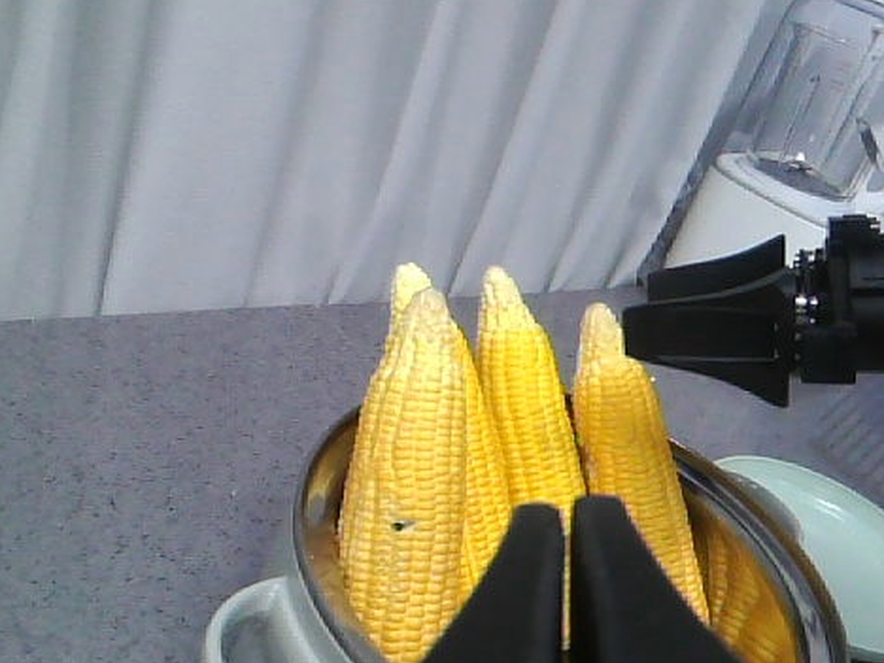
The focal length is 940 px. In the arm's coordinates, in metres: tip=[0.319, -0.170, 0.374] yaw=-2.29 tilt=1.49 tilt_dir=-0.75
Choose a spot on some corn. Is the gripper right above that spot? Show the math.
Corn: at (616, 407)
Going straight down, the gripper lands: below the image
Error right in the image ≈ 0.079 m
Error up in the image ≈ 0.280 m
Image right, in the arm's axes = (cos(yaw), sin(yaw)) = (cos(-2.29), sin(-2.29)) = (-0.659, -0.752)
Image up, in the arm's axes = (-sin(yaw), cos(yaw)) = (0.752, -0.659)
Move = error right × image right + error up × image up = 0.079 × (-0.659, -0.752) + 0.280 × (0.752, -0.659) = (0.158, -0.244) m
Goal = tip + move = (0.319, -0.170) + (0.158, -0.244) = (0.477, -0.414) m
Distance to move = √(0.158² + (-0.244)²) = 0.291 m
Lined up (within 0.02 m)? 0.291 ≥ 0.02, so no
